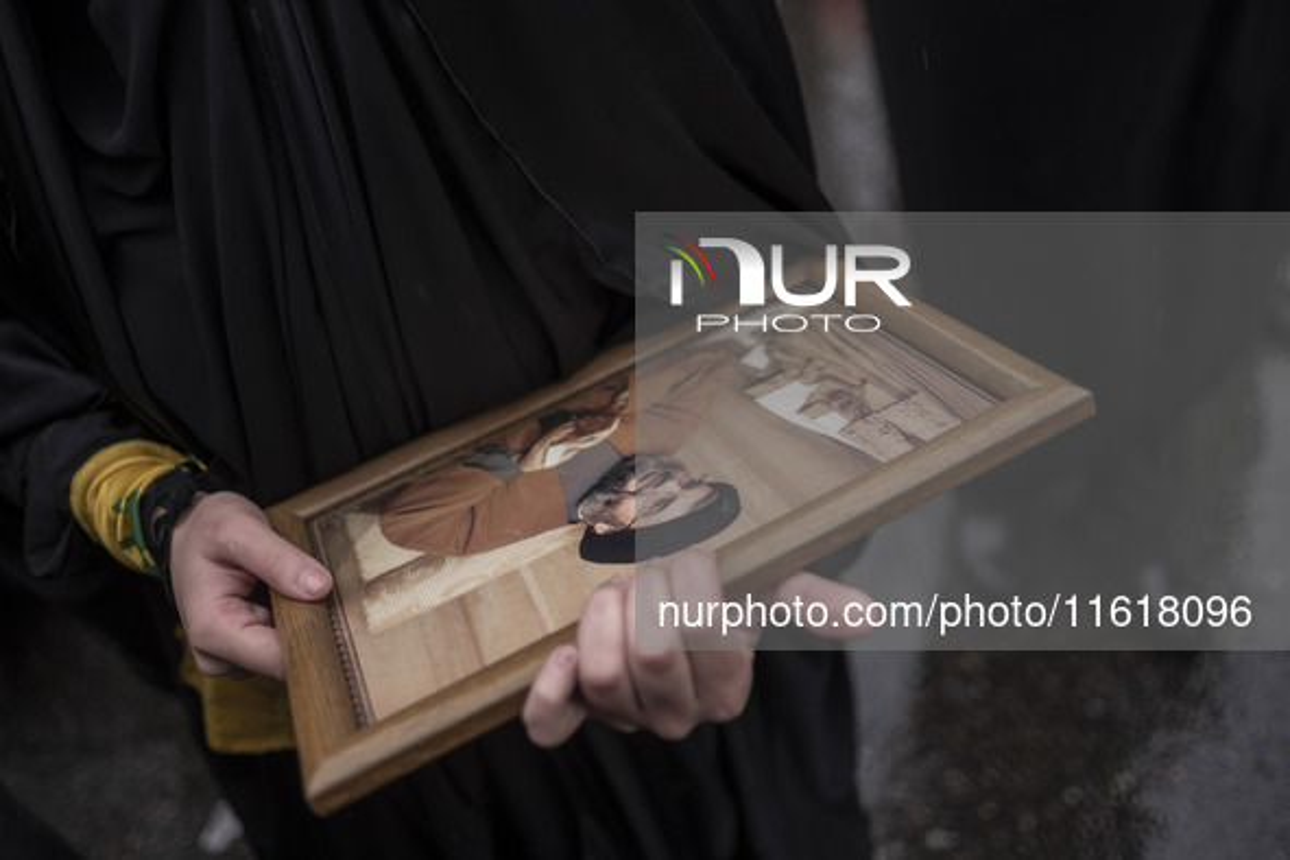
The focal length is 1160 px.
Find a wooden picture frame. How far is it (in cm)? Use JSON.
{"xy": [741, 553], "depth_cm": 47.7}
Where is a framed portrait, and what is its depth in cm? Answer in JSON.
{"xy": [616, 500], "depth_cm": 52.9}
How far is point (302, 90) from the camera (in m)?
0.542
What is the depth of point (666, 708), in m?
0.496
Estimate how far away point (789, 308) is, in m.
0.614
